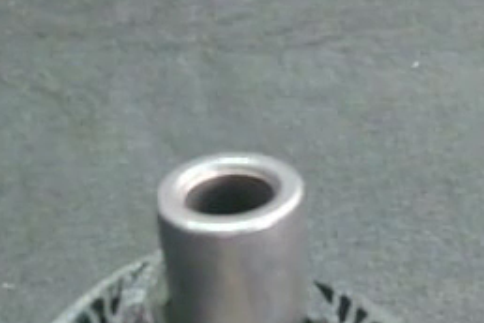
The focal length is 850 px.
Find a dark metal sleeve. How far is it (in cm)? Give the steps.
Pixel: (231, 271)
Edge pixels: (168, 301), (310, 290)
Size in the image = √((310 − 168)² + (301 − 290)²) = 142 px
True size ≈ 2.0 cm
Distance from the camera = focal length × true size ÷ size in the image = 850 × 2.0 ÷ 142 = 12.0 cm
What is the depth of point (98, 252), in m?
0.22
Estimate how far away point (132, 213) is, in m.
0.22
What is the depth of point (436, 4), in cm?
29.0
